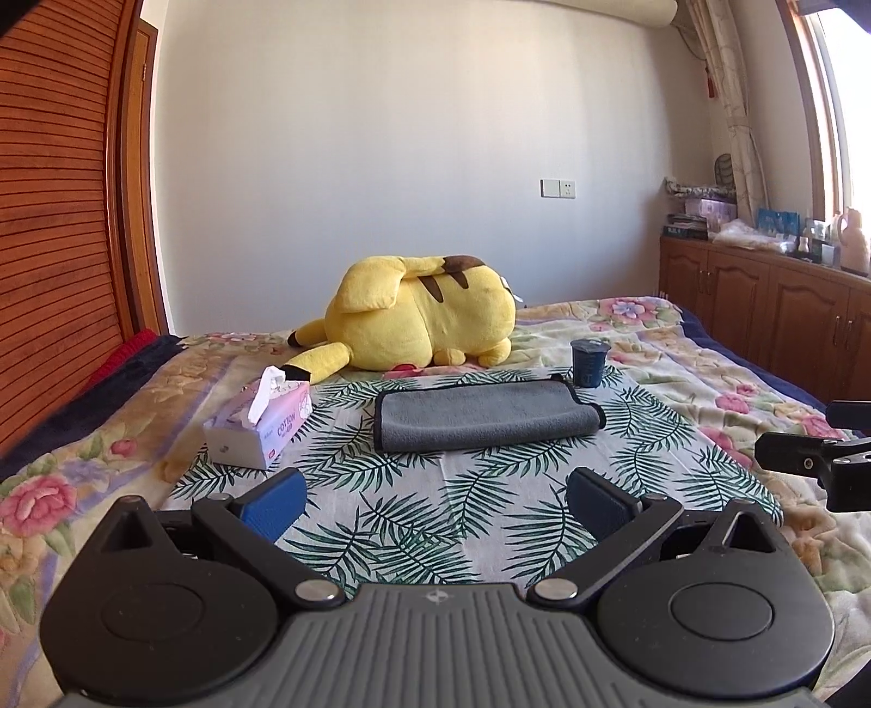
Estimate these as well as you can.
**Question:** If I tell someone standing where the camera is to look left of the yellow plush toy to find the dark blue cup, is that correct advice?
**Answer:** no

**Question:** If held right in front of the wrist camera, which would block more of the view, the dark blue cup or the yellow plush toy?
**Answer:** the yellow plush toy

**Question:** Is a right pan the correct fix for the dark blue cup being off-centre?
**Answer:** yes

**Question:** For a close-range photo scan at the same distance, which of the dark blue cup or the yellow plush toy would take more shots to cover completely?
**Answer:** the yellow plush toy

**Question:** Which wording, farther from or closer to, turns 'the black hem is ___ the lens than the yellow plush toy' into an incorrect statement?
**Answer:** farther from

